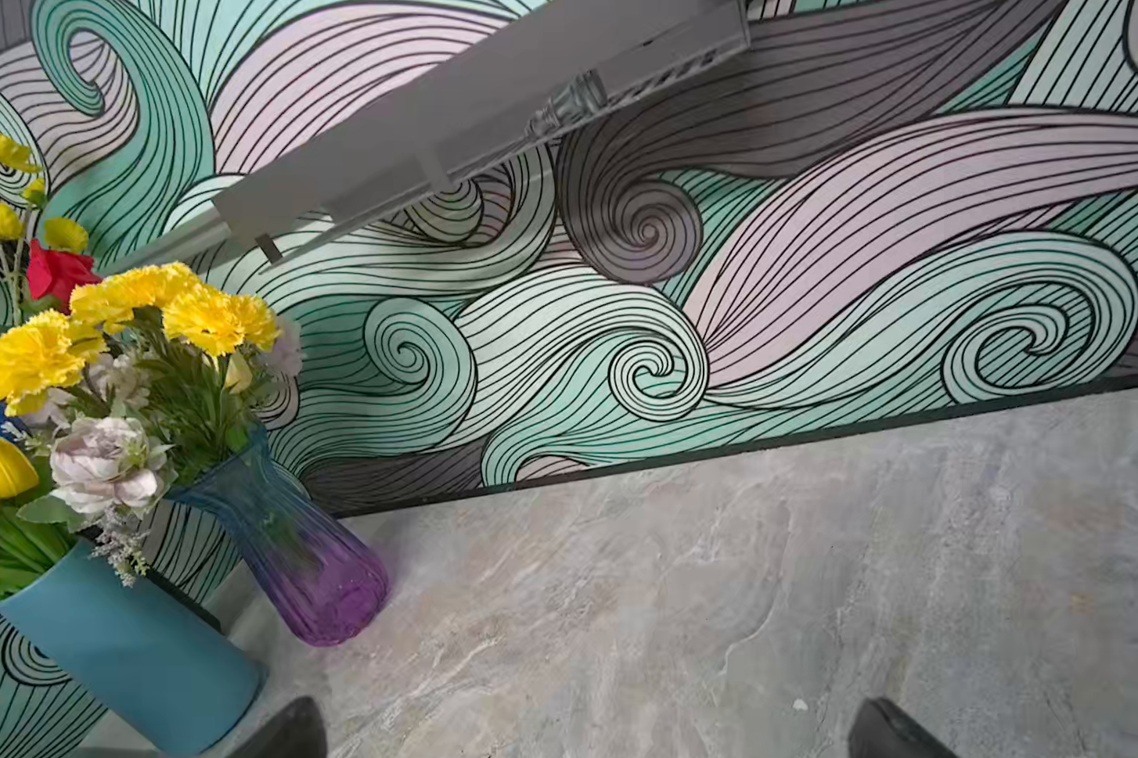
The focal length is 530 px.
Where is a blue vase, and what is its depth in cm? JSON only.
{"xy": [132, 644], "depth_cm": 47.2}
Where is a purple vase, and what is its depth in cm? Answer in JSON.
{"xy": [320, 573], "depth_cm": 55.6}
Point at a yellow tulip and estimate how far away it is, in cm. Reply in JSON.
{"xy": [1, 475], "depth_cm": 39.4}
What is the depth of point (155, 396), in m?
0.422
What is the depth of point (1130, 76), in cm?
36.3
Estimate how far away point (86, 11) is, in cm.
49.4
